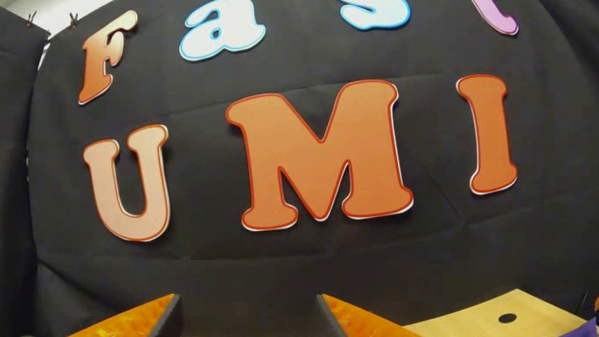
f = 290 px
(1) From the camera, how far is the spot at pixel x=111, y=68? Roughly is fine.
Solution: That's 27 inches.
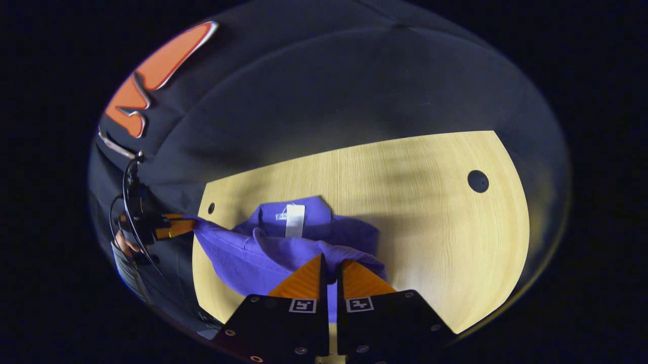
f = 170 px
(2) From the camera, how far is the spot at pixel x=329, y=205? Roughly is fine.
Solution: That's 14 inches.
